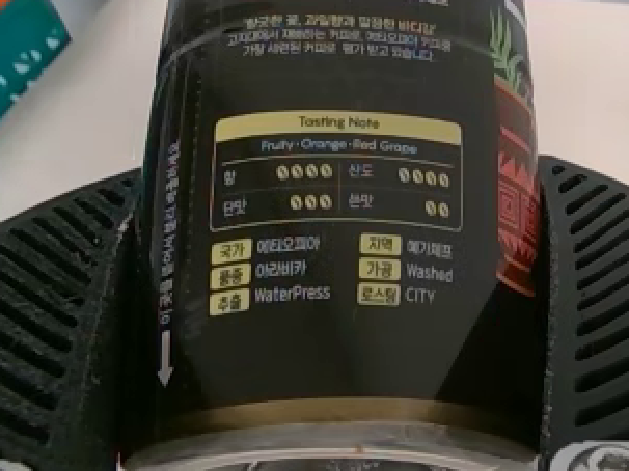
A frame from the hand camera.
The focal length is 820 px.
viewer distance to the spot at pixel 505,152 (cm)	10.3
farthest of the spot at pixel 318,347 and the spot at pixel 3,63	spot at pixel 3,63
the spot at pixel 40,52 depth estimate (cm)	54.0
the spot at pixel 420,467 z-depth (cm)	10.0
